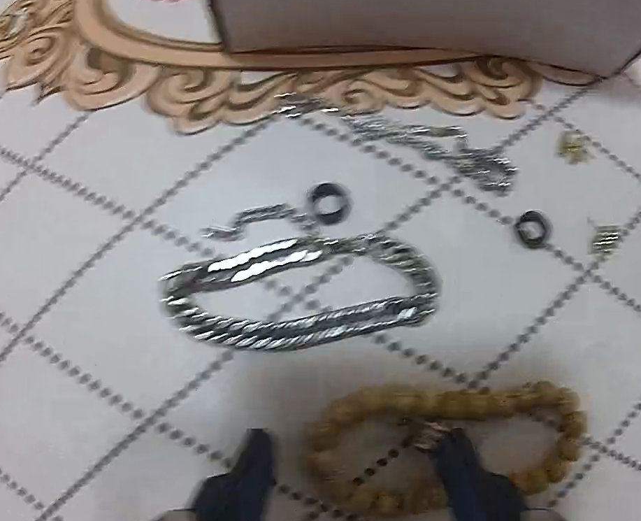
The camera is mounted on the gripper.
If I'm looking through this camera, how far away is the surface at column 107, row 54? Tell me briefly. Answer: I'd estimate 15.5 cm.
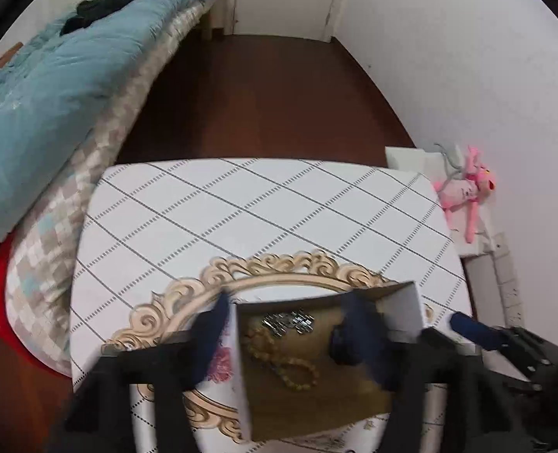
If I'm looking through this camera, how far away is the surface at column 346, row 272? Tell me briefly. Answer: I'd estimate 27.2 cm.
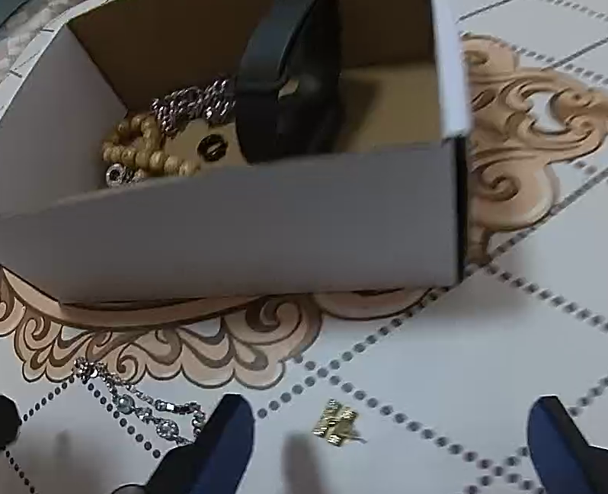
If I'm looking through this camera, how far away is the surface at column 315, row 278? Tell me briefly. Answer: I'd estimate 15.0 cm.
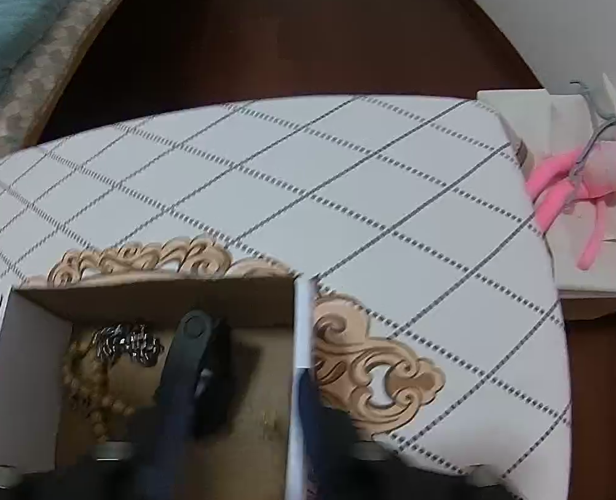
If I'm looking through this camera, how far away is the surface at column 425, row 29? Tell me briefly. Answer: I'd estimate 109.6 cm.
